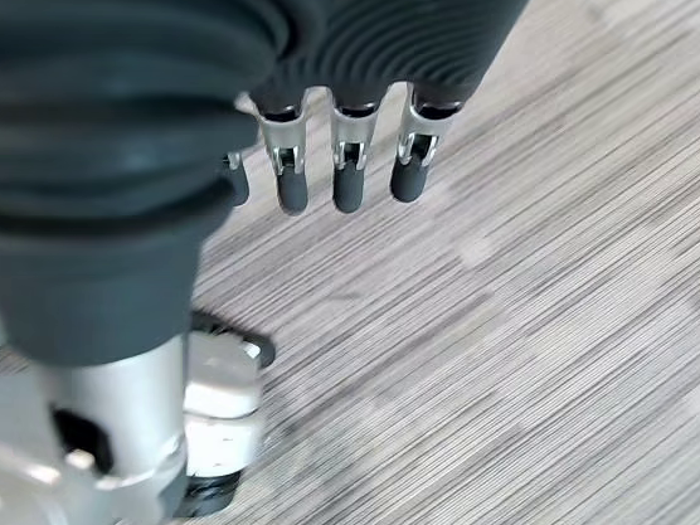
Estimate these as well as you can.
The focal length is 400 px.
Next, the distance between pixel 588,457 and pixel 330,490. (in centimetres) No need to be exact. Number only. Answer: 37
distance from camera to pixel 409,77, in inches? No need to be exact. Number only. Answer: 4
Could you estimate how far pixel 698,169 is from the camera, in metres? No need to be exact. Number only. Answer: 0.67
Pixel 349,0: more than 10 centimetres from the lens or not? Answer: No.
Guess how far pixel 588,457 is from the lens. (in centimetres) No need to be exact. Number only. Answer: 58
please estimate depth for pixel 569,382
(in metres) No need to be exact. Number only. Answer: 0.60
